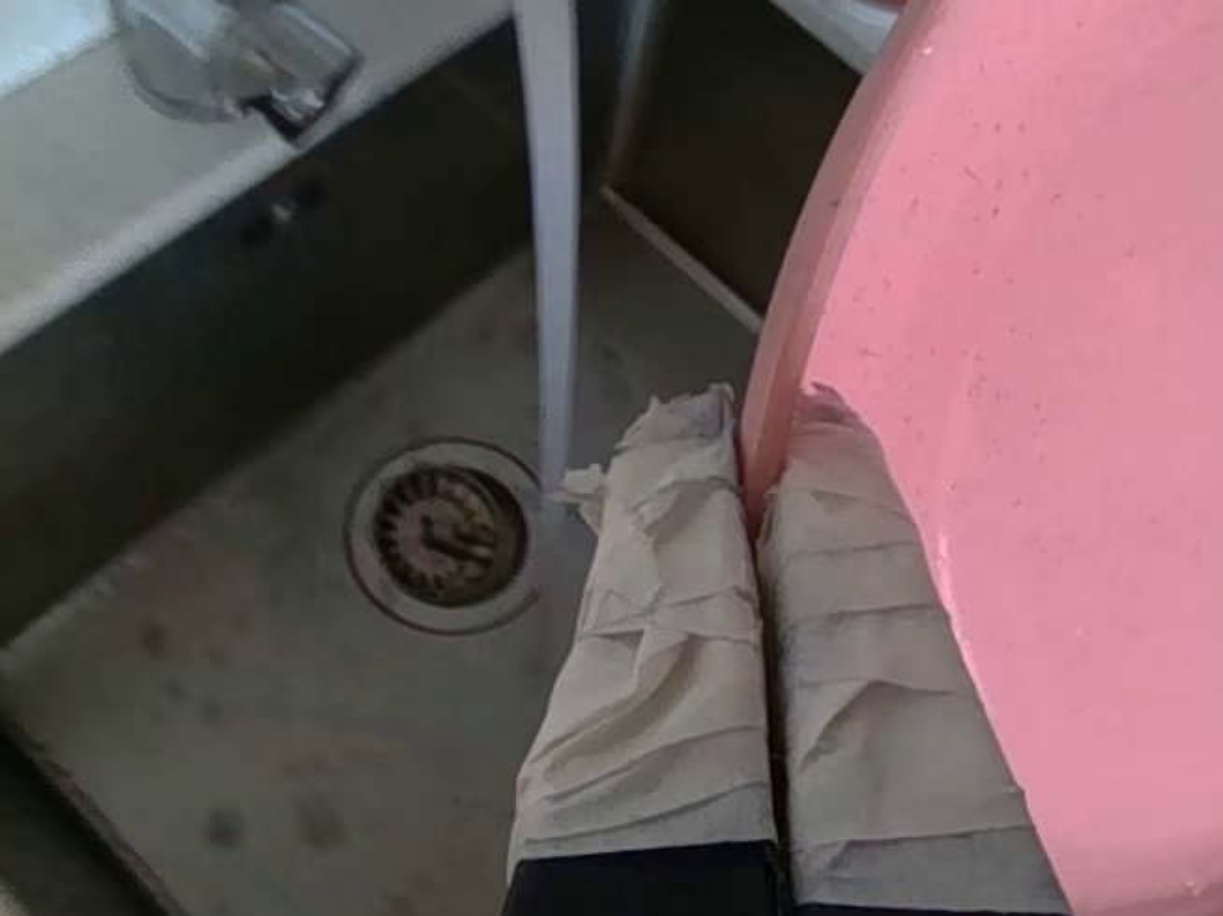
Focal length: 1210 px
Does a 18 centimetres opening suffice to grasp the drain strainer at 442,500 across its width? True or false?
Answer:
true
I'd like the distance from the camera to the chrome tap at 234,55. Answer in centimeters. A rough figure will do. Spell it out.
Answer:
forty-two centimetres
